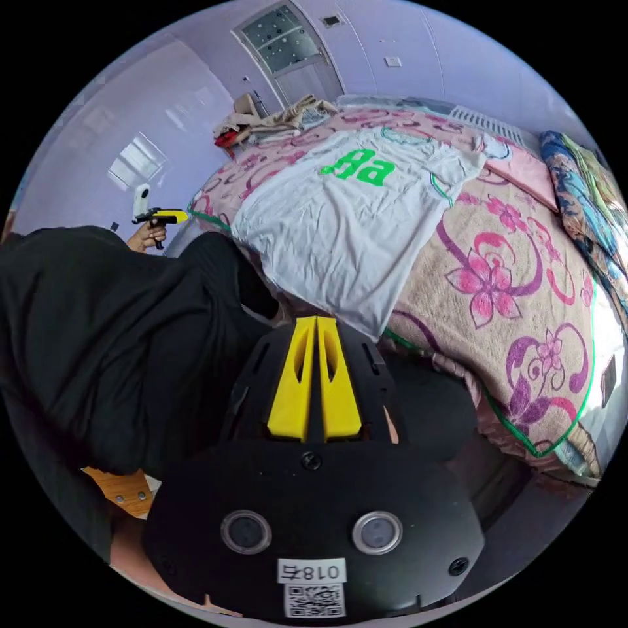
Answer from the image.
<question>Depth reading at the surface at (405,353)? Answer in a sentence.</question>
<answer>From the lens, the surface at (405,353) is about 0.287 meters away.</answer>
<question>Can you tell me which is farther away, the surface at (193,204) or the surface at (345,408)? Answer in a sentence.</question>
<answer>Comparing how far the surface at (193,204) and the surface at (345,408) are from the camera, the farther is the surface at (193,204).</answer>
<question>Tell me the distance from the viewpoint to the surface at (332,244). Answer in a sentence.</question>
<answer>The camera depth at the surface at (332,244) is 0.347 meters.</answer>
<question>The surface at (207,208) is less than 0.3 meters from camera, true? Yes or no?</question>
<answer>No</answer>
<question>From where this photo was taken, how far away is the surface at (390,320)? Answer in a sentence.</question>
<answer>The range from the camera to the surface at (390,320) is 0.292 meters.</answer>
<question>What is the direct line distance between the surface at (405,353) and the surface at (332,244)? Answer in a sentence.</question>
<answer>The distance separating the surface at (405,353) and the surface at (332,244) is roughly 0.245 meters.</answer>
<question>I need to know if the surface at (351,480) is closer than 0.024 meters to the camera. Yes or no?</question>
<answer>No</answer>
